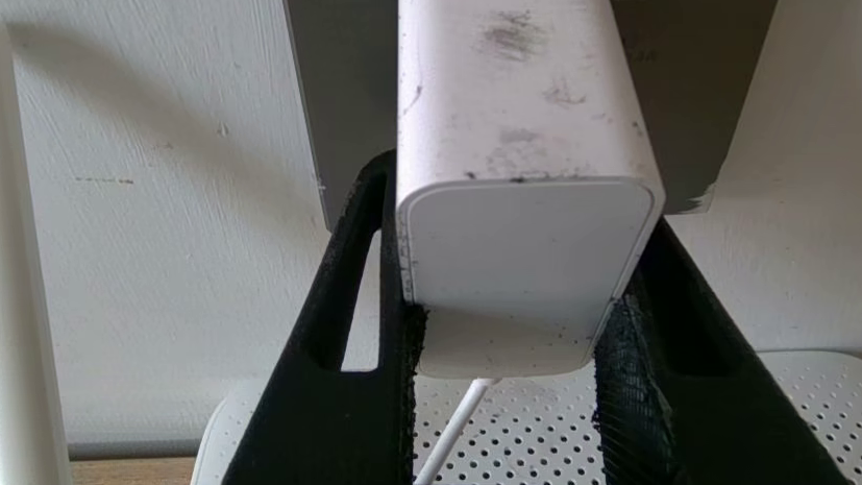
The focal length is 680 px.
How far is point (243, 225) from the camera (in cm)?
16.7
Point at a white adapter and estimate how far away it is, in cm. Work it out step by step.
Position in the image: (531, 186)
Endpoints: (397, 153), (649, 147)
Apparent size = √((649 − 397)² + (153 − 147)²) = 252 px
True size ≈ 3.0 cm
Distance from the camera = focal length × true size / apparent size = 680 × 3.0 / 252 = 8.1 cm
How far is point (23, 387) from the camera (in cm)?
13.3
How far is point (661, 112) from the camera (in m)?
0.14
